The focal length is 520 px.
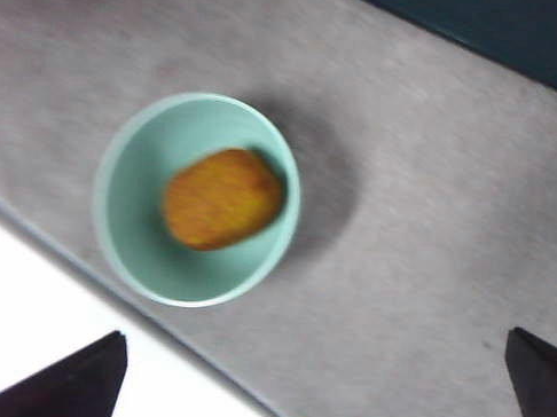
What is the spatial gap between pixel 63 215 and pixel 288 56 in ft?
0.637

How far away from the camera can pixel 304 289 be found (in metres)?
0.326

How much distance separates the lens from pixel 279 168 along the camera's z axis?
1.065 feet

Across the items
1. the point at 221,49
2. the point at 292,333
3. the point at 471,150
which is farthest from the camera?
the point at 221,49

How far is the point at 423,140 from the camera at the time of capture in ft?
1.024

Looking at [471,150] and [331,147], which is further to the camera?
[331,147]

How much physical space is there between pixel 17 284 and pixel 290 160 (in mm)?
235

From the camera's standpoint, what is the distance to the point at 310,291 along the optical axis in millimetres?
324

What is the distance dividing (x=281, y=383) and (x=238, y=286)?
8.4 cm

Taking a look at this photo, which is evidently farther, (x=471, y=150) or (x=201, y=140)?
(x=201, y=140)

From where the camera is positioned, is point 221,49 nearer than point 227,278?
No

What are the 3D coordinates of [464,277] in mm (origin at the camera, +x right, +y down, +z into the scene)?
(110, 41, 297)

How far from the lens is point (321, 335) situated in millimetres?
319

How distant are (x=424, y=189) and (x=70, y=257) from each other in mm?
249

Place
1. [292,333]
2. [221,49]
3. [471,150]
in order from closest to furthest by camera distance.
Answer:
[471,150], [292,333], [221,49]

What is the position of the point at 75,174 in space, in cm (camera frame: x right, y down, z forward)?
(-14.4, -2.4, 38.2)

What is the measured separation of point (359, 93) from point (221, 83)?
0.095m

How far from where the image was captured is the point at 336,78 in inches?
13.10

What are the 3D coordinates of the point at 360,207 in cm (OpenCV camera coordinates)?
(5.1, 0.0, 32.0)

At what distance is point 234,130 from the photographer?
12.77 inches

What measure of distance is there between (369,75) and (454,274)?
135mm

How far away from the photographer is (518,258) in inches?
11.39

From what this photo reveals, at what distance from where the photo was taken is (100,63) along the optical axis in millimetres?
384
